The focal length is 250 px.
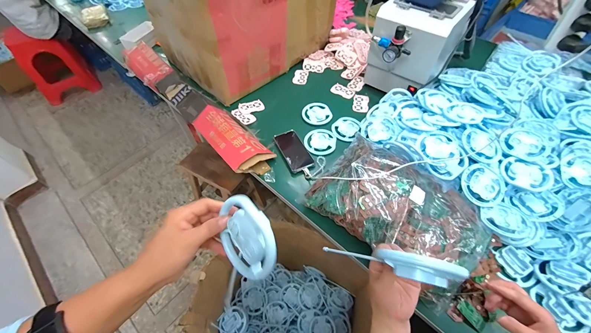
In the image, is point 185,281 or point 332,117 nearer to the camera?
point 332,117

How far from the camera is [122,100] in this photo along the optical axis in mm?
2002

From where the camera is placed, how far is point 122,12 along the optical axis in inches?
57.50

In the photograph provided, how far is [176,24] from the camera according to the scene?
2.668 feet

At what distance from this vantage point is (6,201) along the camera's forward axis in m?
1.410

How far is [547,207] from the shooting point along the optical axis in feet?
1.985

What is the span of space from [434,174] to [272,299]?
78.0 cm

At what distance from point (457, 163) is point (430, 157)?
0.235 feet

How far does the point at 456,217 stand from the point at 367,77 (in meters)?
0.629

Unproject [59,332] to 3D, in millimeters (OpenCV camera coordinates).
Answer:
(-242, 170, 259)

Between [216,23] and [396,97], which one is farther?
[396,97]

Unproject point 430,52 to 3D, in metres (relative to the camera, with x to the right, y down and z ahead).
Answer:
(0.410, -0.344, 0.764)

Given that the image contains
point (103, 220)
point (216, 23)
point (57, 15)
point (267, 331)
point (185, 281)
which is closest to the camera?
point (216, 23)

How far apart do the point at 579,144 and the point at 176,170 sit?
186.2cm

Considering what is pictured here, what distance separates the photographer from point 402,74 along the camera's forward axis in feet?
2.733

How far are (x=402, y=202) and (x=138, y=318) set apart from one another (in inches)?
49.90

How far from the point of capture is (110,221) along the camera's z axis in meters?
1.467

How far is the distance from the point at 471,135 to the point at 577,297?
40.5cm

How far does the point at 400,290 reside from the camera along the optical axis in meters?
0.370

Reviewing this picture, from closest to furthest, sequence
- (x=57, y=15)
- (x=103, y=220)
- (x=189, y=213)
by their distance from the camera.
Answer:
(x=189, y=213), (x=103, y=220), (x=57, y=15)

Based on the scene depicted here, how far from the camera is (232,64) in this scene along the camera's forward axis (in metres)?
0.828

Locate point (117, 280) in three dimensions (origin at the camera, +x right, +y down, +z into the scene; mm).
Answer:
(-200, 128, 284)

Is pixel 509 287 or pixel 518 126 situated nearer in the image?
pixel 509 287
